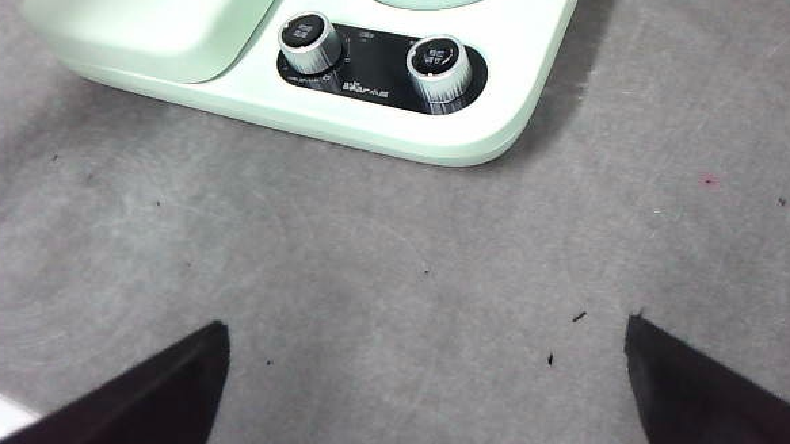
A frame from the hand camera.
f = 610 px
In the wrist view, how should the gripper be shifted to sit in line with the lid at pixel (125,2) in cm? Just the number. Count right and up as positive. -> (-19.1, +4.4)
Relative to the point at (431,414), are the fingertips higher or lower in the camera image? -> higher
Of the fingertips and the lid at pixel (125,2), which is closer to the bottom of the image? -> the fingertips
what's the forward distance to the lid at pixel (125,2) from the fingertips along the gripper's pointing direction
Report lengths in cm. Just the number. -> 30.4
